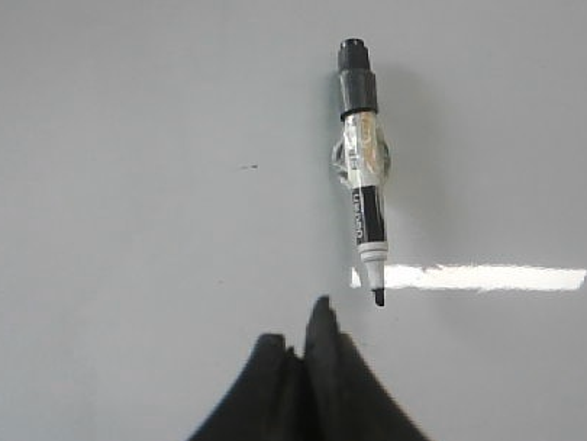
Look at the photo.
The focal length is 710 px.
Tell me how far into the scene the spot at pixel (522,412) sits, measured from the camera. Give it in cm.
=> 35.5 cm
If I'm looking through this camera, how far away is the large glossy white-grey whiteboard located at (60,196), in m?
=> 0.375 m
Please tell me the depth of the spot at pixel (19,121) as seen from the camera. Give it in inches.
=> 15.0 in
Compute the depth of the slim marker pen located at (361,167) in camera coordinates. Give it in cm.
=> 34.9 cm
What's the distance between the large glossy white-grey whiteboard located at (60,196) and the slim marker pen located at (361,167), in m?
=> 0.158 m
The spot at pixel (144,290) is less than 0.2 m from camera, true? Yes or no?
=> No
